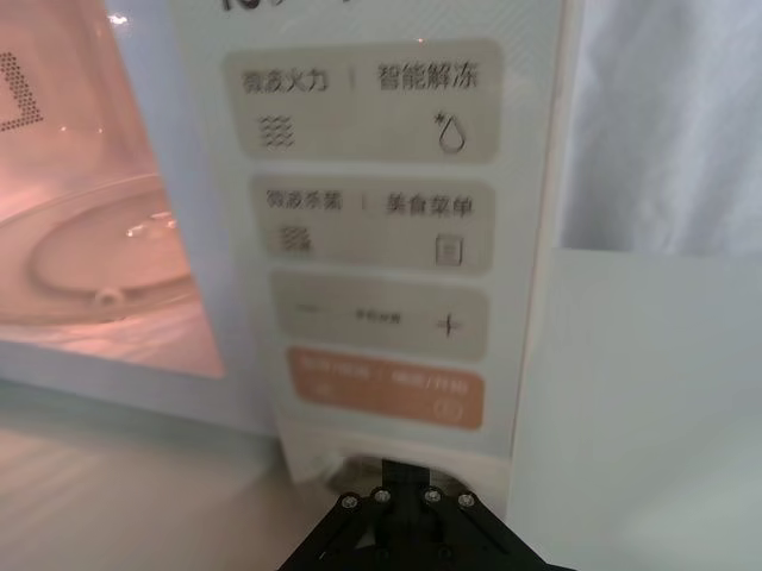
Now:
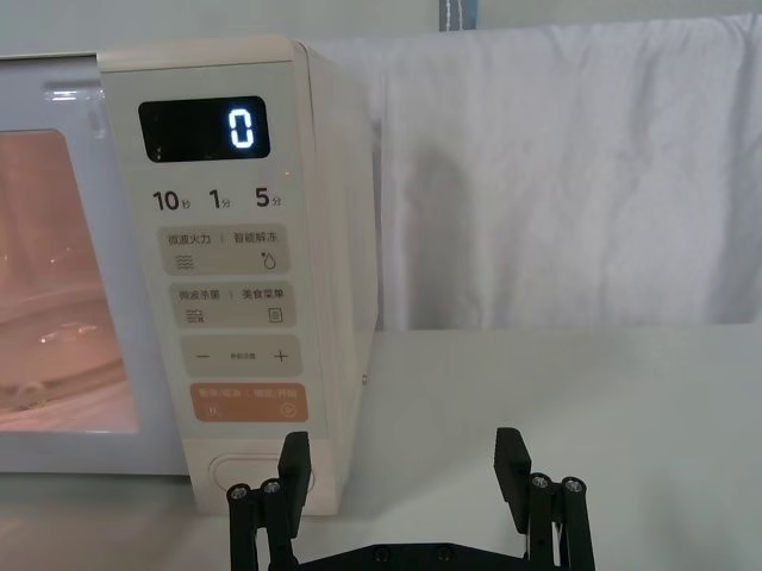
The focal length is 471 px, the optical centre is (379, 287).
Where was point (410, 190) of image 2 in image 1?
[600, 48]
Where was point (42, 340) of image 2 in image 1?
[128, 234]
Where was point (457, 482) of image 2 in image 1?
[681, 512]
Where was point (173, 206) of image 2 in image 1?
[250, 2]
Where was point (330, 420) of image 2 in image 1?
[518, 432]
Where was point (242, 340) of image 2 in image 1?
[379, 290]
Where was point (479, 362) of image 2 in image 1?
[687, 308]
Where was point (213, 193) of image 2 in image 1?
out of view
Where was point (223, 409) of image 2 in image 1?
[339, 391]
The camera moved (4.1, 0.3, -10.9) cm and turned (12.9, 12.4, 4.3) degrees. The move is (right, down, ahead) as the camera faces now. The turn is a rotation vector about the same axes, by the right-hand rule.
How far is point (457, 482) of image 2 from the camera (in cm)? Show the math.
In image 1: (681, 512)
Lens distortion: small
Without the rotation = (681, 512) rotated by (-12.9, -12.4, -4.3) degrees = (601, 601)
Disparity in x = 601 - 457 = 144 px
Pixels from centre = 601 - 379 = 222 px
Depth = (focal length * move right - pixels from centre * move ahead) / disparity = (471 * 4.1 - 222 * (-10.9)) / 144 = (1931.1 - (-2419.8)) / 144 = 4350.9 / 144 = 30.2 cm
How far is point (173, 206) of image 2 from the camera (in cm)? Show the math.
In image 1: (250, 2)
Lens distortion: small
Without the rotation = (250, 2) rotated by (-12.9, -12.4, -4.3) degrees = (134, 128)
Disparity in y = 128 - 206 = -78 px
Pixels from centre = 128 - 287 = -159 px
Depth = (focal length * move down - pixels from centre * move ahead) / disparity = (471 * 0.3 - (-159) * (-10.9)) / (-78) = (141.3 - 1733.1) / (-78) = -1591.8 / (-78) = 20.4 cm
